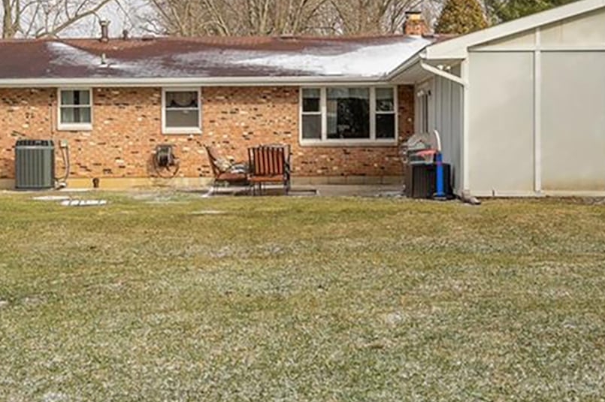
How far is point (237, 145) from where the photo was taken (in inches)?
732

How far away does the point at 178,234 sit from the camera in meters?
10.8

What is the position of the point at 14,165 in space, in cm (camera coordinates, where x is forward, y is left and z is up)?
(1844, 608, 77)

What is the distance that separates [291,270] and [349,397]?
378cm

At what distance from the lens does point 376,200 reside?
14.8 meters

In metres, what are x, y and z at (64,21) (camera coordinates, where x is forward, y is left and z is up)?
(34.42, 9.54, 7.23)

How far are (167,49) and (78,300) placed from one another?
48.6 ft

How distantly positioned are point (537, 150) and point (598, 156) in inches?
40.7

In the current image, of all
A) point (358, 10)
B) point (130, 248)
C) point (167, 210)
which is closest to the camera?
point (130, 248)

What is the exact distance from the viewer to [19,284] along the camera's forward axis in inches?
299

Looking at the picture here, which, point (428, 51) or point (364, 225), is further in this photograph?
point (428, 51)

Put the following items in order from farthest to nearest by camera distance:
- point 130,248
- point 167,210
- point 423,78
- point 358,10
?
point 358,10 → point 423,78 → point 167,210 → point 130,248

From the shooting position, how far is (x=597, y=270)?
778 centimetres

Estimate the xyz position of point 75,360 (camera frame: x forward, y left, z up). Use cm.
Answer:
(512, 132, -92)

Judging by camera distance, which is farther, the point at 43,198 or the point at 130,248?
the point at 43,198

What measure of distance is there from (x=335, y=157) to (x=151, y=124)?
4044mm

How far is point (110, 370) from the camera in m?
4.93

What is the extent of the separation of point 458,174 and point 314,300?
878 cm

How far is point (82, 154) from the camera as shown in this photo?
1862 cm

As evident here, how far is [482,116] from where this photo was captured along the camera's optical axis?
560 inches

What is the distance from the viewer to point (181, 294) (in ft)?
23.1

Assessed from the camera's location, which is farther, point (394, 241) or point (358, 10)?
point (358, 10)

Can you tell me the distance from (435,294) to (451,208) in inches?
258
